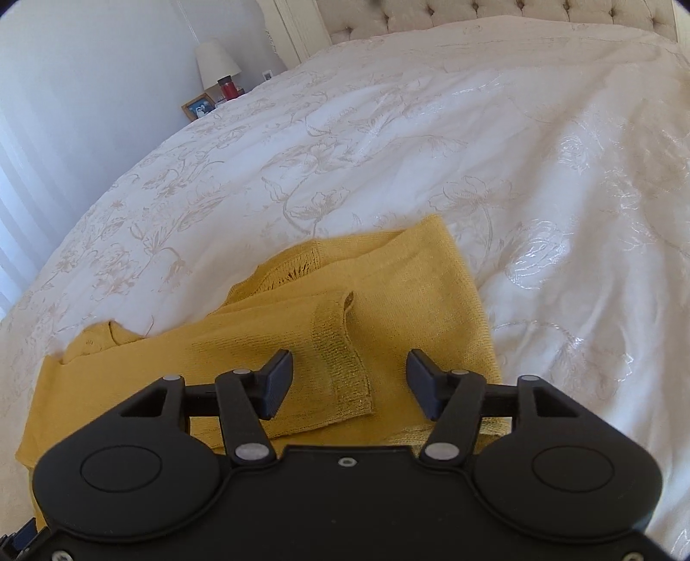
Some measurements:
How far off is the sweater near (431,294) from whoever took this picture, in millimeters? If something is missing from the image, reply "skip". About 168 mm.
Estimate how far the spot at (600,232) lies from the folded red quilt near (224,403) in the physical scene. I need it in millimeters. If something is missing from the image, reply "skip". skip
Which one's further back, the spot at (99,441) or the spot at (363,106)? The spot at (363,106).
